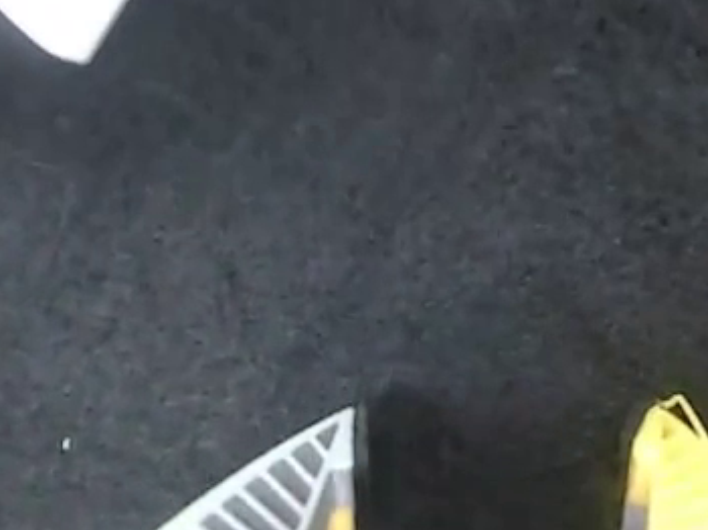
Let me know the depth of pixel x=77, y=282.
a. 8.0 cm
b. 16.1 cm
b
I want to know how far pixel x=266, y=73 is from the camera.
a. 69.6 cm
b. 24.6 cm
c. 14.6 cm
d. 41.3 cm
c
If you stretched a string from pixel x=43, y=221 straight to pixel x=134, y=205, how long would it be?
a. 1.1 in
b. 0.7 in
b
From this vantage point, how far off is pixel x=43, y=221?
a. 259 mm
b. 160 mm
b
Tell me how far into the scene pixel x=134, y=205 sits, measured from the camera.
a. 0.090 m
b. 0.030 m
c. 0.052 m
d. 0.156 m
d
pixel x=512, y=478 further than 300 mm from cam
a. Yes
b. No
b
